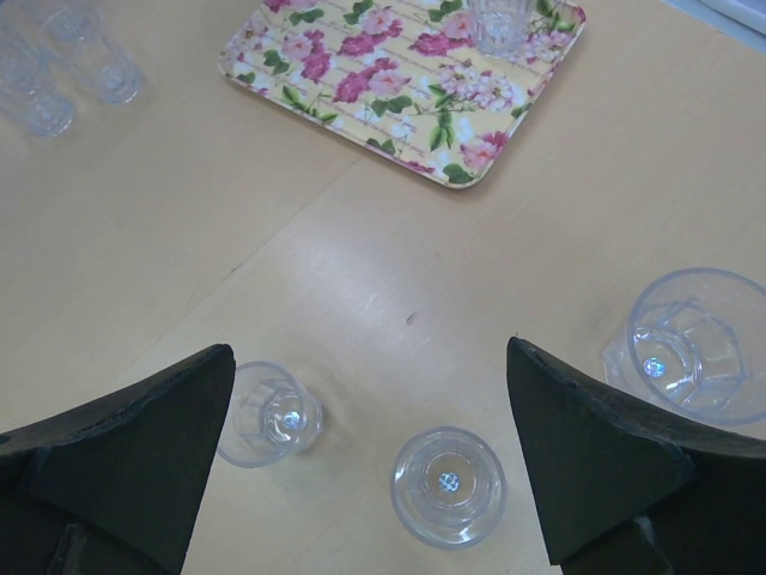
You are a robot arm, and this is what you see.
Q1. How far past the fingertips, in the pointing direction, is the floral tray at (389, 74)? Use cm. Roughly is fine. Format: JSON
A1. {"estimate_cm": 35}

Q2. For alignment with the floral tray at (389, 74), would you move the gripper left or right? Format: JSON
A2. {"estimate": "right"}

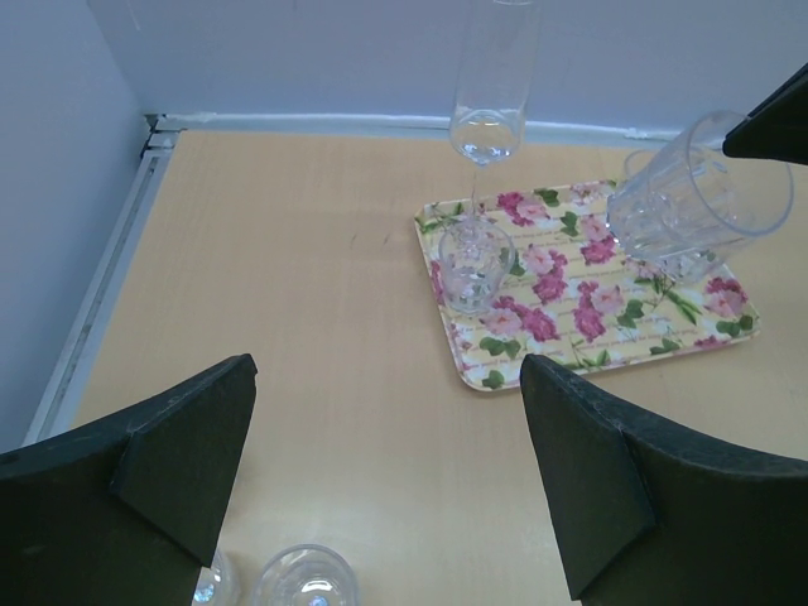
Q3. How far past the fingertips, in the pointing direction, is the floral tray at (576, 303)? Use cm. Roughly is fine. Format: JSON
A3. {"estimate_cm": 22}

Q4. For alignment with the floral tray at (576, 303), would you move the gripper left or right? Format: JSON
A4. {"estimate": "right"}

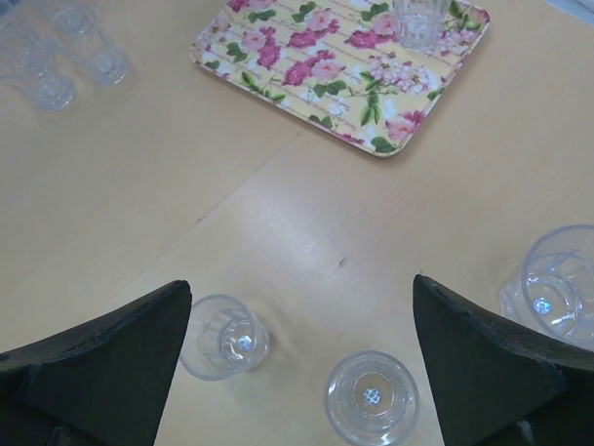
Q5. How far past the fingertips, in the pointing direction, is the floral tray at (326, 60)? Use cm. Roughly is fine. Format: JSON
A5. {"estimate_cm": 36}

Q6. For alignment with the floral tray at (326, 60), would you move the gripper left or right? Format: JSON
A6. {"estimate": "right"}

